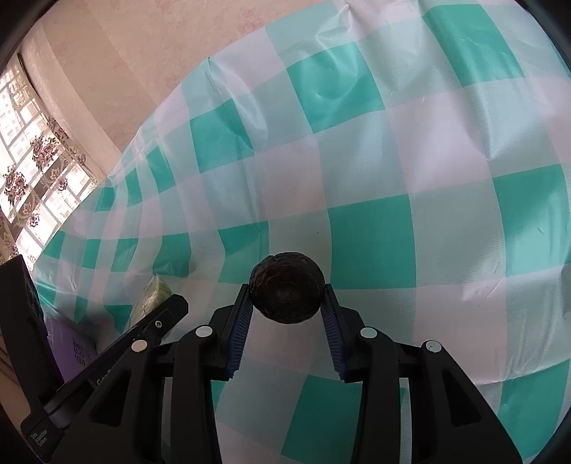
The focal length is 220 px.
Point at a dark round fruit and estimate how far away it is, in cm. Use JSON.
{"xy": [286, 284], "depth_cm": 10.8}
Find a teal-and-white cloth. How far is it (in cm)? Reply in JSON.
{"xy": [387, 140], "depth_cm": 11.9}
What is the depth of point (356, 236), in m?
0.139
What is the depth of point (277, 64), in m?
0.127
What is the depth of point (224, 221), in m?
0.208
